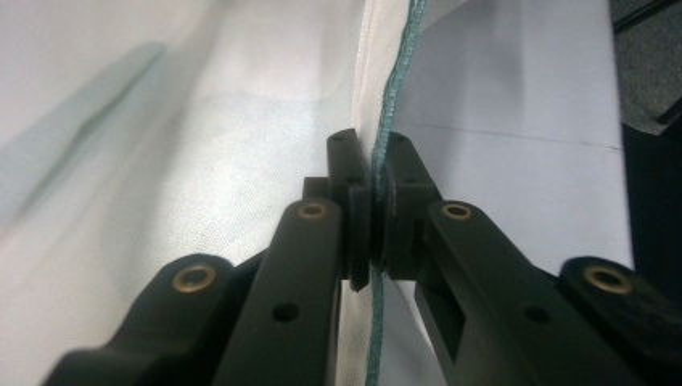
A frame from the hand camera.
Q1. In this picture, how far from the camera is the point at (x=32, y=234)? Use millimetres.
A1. about 152 mm

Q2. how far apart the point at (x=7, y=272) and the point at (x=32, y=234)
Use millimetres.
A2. about 17 mm

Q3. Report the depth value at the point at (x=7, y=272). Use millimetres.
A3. about 147 mm

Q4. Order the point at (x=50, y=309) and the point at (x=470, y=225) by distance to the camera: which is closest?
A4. the point at (x=470, y=225)

